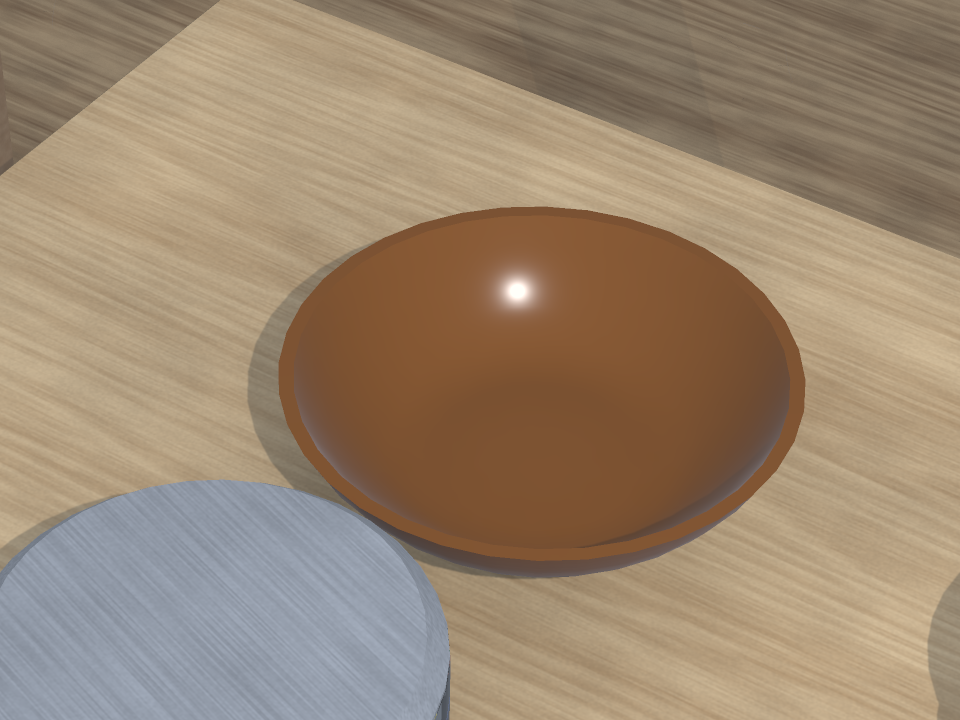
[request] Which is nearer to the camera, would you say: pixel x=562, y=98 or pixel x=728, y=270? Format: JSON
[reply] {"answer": "pixel x=728, y=270"}
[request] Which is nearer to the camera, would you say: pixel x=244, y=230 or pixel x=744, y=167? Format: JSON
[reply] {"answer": "pixel x=244, y=230"}
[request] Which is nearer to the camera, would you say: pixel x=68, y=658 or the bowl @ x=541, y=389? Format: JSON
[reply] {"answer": "pixel x=68, y=658"}
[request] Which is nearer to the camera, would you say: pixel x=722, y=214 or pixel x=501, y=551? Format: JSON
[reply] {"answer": "pixel x=501, y=551"}
